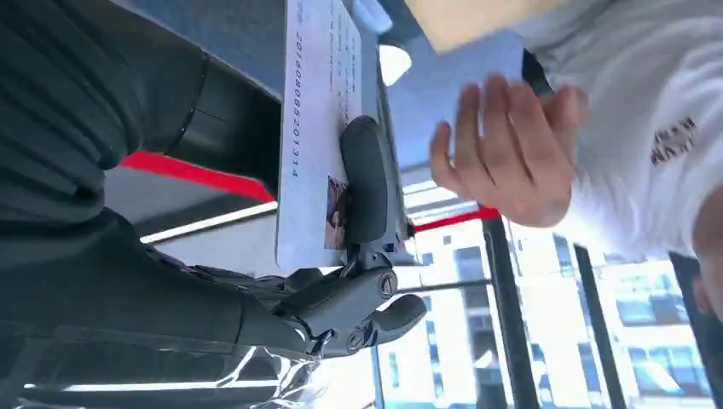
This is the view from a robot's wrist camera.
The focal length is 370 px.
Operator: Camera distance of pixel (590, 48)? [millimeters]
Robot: 728 millimeters.
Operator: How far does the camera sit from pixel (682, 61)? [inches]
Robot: 23.2 inches.
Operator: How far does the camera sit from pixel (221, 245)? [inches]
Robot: 137.3 inches.
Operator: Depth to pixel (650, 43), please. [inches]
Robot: 24.8 inches.
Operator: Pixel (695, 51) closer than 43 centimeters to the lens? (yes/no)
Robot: No.
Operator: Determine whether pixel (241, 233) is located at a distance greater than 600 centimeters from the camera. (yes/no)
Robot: No.
